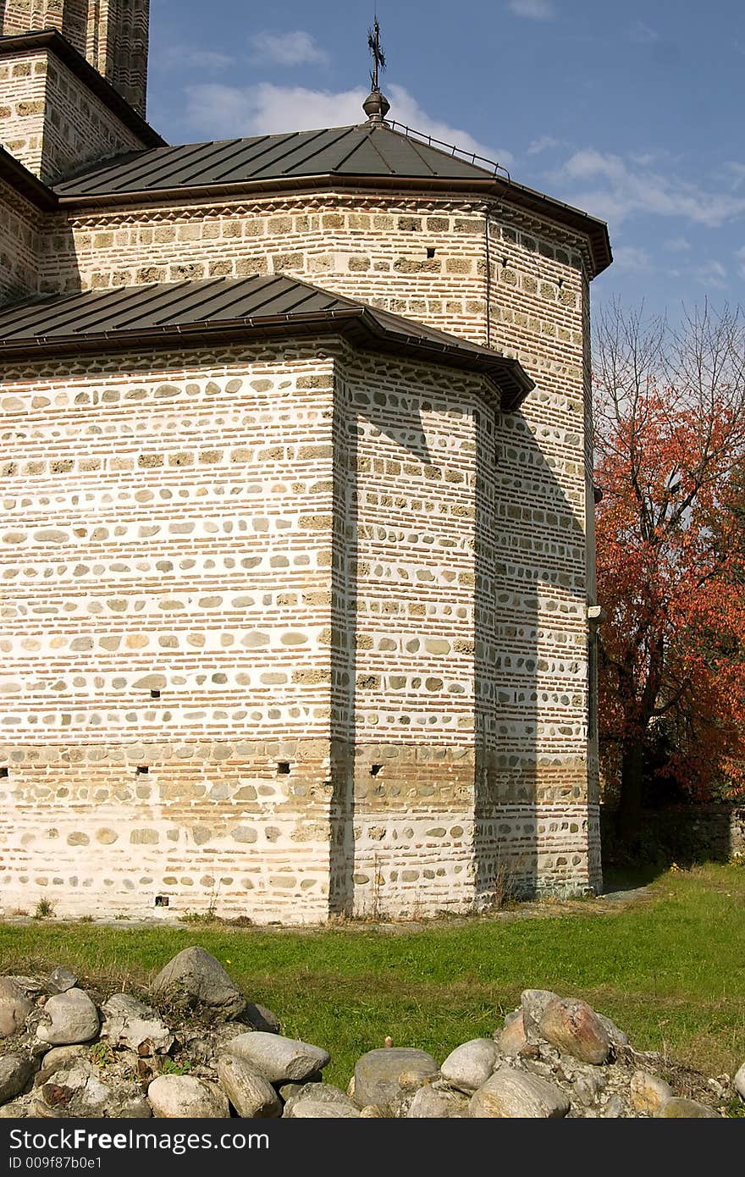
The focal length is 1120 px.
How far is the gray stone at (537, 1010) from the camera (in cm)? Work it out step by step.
Edges: (551, 991), (528, 1039)
Actual size ~ 22.6 cm
Size in the image = sqrt((551 - 528)**2 + (1039 - 991)**2) = 53 px
Distance = focal length * actual size / size in the image = 1120 * 22.6 / 53 = 477.6 cm
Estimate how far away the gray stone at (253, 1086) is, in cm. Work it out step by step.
Edges: (225, 1053), (263, 1118)
Actual size ~ 28.7 cm
Size in the image = sqrt((263 - 225)**2 + (1118 - 1053)**2) = 75 px
Distance = focal length * actual size / size in the image = 1120 * 28.7 / 75 = 428.6 cm
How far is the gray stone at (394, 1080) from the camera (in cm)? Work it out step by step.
Edges: (352, 1078), (438, 1075)
Actual size ~ 34.0 cm
Size in the image = sqrt((438 - 352)**2 + (1078 - 1075)**2) = 86 px
Distance = focal length * actual size / size in the image = 1120 * 34.0 / 86 = 442.8 cm
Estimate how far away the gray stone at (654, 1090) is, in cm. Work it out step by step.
Edges: (644, 1071), (644, 1115)
Actual size ~ 16.9 cm
Size in the image = 1115 - 1071 = 44 px
Distance = focal length * actual size / size in the image = 1120 * 16.9 / 44 = 430.2 cm
